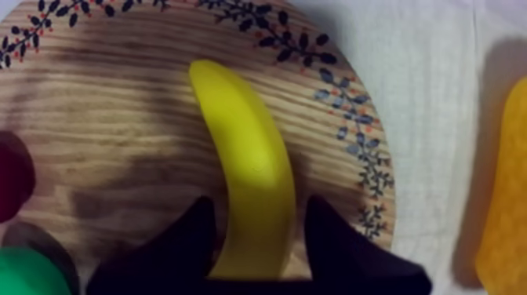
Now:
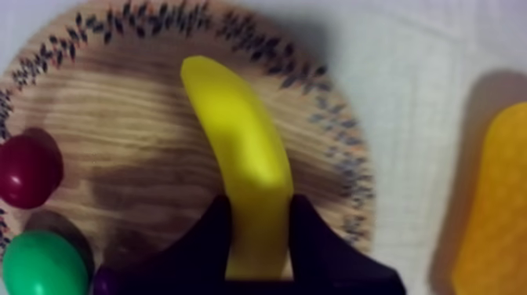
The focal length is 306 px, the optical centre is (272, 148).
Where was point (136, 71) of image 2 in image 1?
[107, 55]
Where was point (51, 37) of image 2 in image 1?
[13, 27]
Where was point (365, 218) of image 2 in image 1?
[384, 209]
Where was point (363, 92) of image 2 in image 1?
[372, 63]
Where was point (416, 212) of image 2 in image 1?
[437, 197]
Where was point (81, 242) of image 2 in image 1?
[63, 257]
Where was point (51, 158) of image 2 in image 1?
[20, 164]
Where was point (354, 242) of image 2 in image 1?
[374, 237]
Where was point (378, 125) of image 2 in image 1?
[391, 100]
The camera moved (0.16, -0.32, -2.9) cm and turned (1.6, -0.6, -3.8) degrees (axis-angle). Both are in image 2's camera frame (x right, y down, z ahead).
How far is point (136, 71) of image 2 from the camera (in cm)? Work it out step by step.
Match in image 1: (107, 55)
Lens distortion: too large to triangulate
Estimated depth ~ 16.4 cm
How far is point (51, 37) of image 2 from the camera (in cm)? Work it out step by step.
Match in image 1: (13, 27)
Lens distortion: too large to triangulate
Estimated depth ~ 14.8 cm
